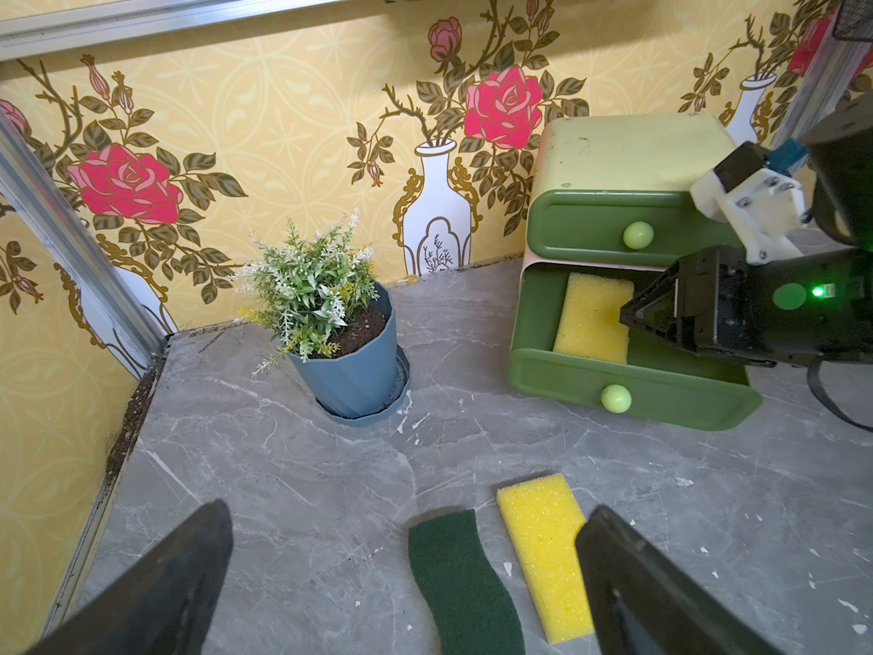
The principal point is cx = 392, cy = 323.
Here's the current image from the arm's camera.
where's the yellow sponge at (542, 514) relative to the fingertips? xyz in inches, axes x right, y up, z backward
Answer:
(5.3, -4.9, -9.8)
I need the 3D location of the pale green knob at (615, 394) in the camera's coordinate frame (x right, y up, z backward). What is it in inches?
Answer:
(7.2, -2.4, -12.2)
